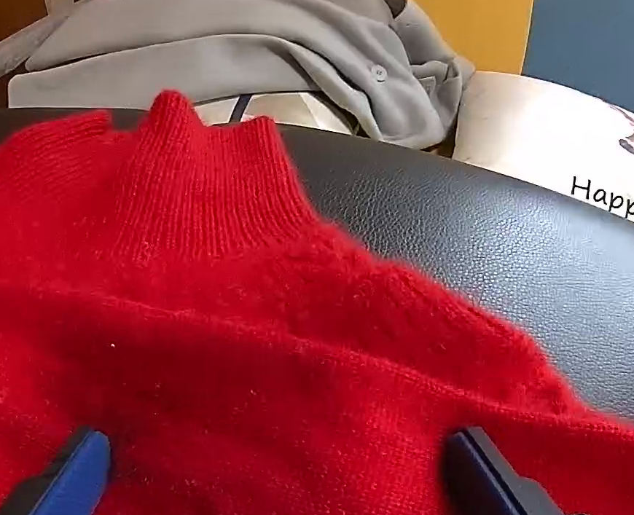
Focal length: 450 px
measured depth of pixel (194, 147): 18.2 centimetres
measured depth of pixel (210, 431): 10.7 centimetres
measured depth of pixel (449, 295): 13.3 centimetres
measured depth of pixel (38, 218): 16.9 centimetres
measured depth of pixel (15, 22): 93.5 centimetres
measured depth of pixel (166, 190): 16.7 centimetres
